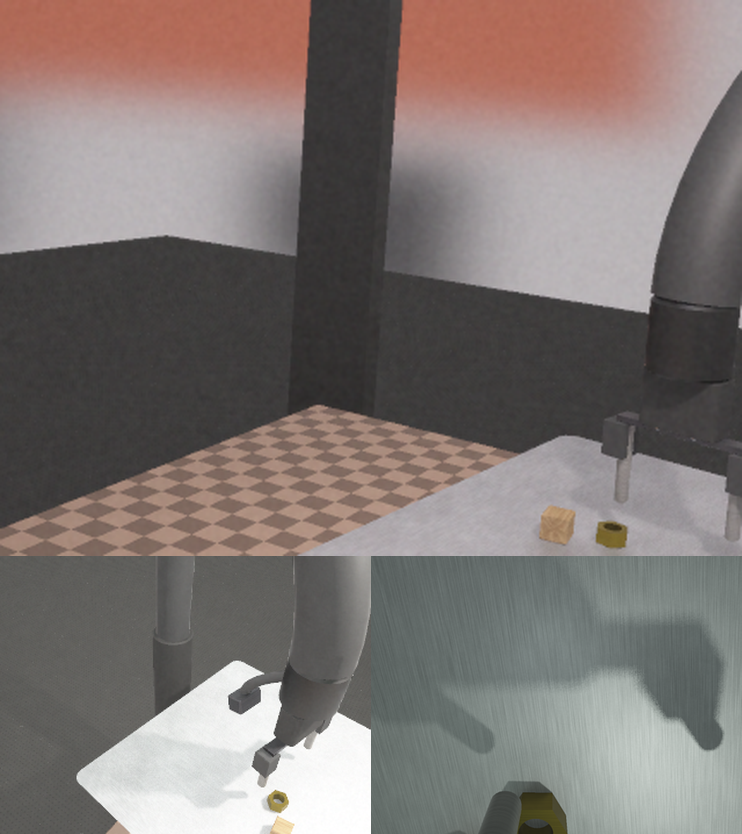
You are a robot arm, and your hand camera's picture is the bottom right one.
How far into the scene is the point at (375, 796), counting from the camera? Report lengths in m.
0.131 metres.
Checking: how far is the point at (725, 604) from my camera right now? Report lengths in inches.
Its depth is about 4.5 inches.
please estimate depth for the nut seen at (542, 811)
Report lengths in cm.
Maybe 11.9 centimetres.
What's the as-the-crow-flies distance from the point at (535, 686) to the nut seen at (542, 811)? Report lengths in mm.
The distance is about 56 millimetres.
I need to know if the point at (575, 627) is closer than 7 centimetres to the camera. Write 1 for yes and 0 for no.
0
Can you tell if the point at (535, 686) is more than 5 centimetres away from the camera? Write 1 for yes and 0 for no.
1
